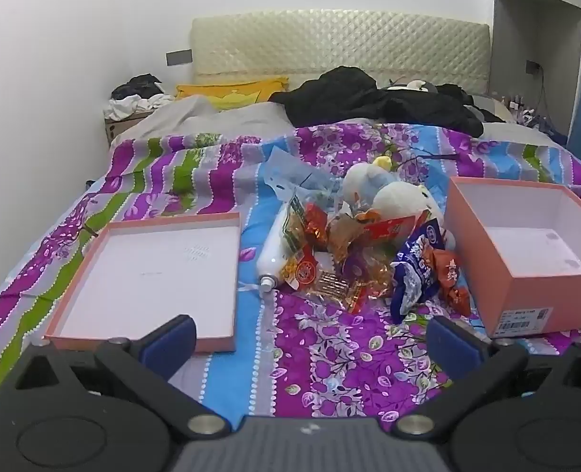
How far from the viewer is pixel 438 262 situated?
55.7cm

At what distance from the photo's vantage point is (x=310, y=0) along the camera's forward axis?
1.77 m

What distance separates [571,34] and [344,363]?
7.346ft

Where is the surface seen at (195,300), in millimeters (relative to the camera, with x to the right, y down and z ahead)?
(-157, 106, 565)

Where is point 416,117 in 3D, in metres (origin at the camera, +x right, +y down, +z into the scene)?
(0.386, -0.369, 1.005)

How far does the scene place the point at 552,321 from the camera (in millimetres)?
423

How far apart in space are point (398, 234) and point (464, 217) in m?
0.14

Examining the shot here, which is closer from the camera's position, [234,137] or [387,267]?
[387,267]

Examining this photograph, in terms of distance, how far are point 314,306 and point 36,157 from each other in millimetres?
1406

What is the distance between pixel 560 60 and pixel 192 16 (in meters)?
2.30

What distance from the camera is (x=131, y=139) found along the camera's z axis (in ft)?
3.46

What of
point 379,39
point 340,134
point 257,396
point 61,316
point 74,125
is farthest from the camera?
point 379,39

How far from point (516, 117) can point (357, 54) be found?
108.2cm

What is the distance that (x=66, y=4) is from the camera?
118.8 cm

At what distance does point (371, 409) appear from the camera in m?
0.38

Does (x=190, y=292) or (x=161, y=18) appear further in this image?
(x=161, y=18)

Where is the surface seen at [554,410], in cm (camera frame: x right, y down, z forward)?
(5.4, 3.6, 5.1)

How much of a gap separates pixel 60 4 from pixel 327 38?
58.60 inches

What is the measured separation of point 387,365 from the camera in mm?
421

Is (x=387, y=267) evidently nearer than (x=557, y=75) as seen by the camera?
Yes

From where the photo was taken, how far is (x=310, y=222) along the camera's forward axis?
682 mm

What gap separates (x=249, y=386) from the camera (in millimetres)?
417

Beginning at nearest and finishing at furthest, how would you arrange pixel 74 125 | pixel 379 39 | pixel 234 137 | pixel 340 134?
pixel 340 134, pixel 234 137, pixel 74 125, pixel 379 39
